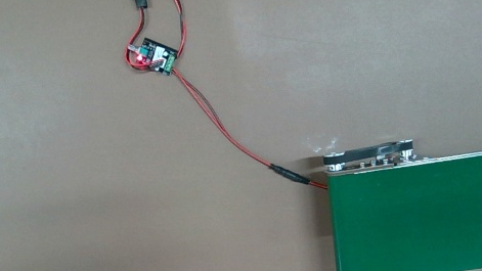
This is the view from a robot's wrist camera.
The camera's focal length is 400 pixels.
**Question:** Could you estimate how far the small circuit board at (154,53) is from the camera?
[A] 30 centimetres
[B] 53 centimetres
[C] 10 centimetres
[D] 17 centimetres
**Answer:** B

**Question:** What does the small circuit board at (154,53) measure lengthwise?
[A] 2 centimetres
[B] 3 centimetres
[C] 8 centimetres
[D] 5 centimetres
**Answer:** D

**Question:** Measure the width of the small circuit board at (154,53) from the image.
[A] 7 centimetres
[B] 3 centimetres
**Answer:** B

